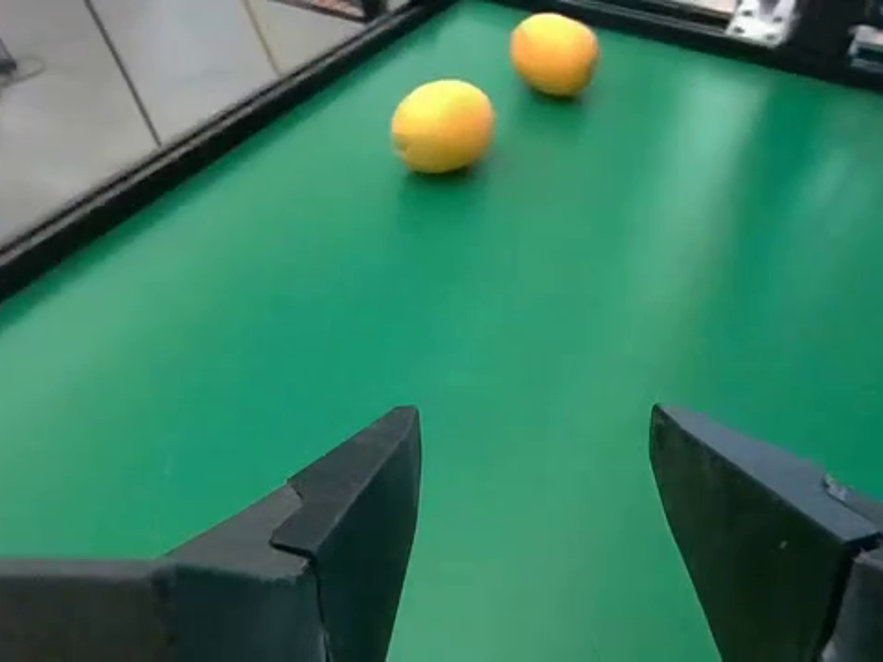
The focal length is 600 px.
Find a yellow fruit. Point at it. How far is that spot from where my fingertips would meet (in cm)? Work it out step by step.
Where the fingertips would meet: at (533, 441), depth ≈ 11.0 cm
Yellow fruit: at (442, 120), depth ≈ 37.9 cm
Forward = object depth - fingertip depth = 37.9 - 11.0 = 26.9 cm
Right of the fingertips ≈ -3.3 cm
Down from the fingertips ≈ -15.7 cm
Total distance = √(forward² + right² + down²) = √(26.9² + (-3.3)² + (-15.7)²) = 31.3 cm
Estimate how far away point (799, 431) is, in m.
0.28
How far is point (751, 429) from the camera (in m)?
0.28
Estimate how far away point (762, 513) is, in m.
0.07
